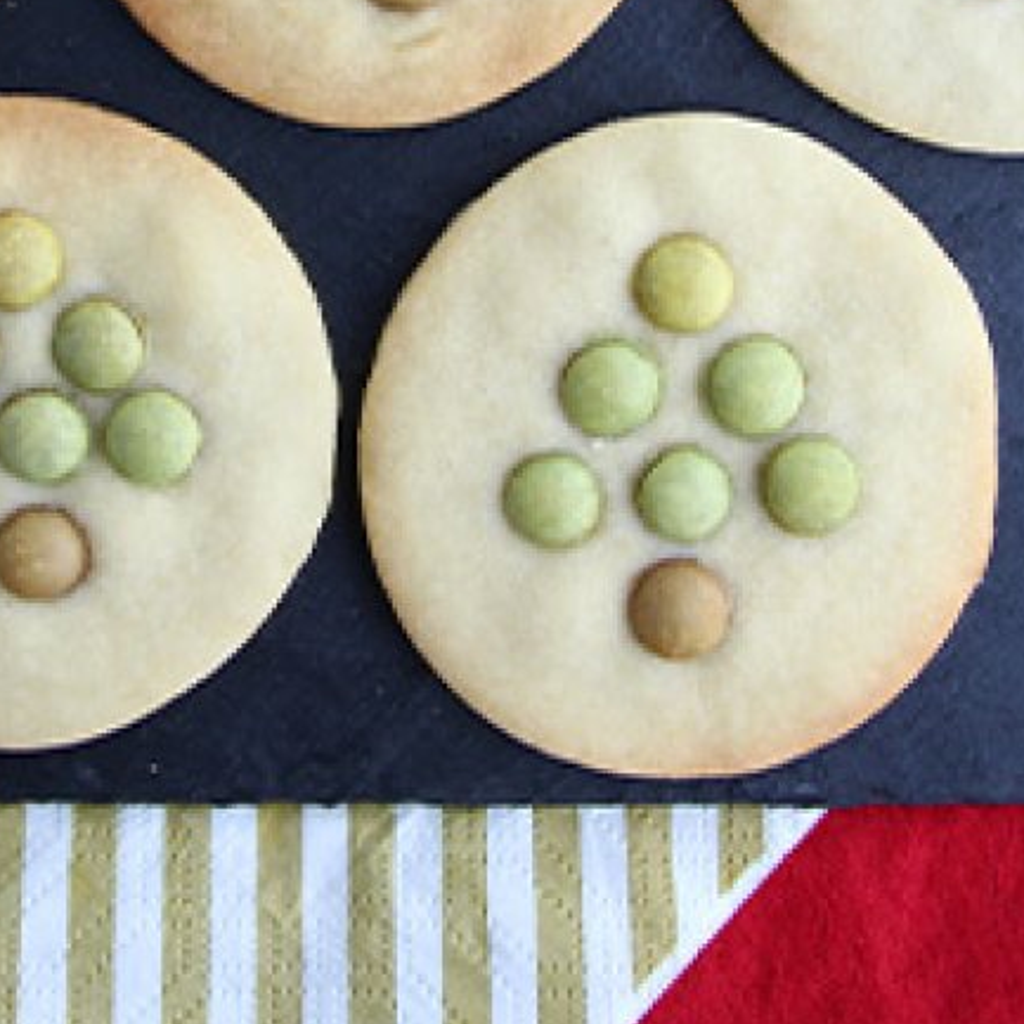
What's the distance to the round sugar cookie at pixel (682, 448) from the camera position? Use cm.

about 49.2 centimetres

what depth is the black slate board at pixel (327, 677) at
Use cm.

about 49.7 centimetres

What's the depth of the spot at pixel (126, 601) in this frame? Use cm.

about 49.0 centimetres

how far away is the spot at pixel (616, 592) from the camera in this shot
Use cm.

about 49.2 centimetres

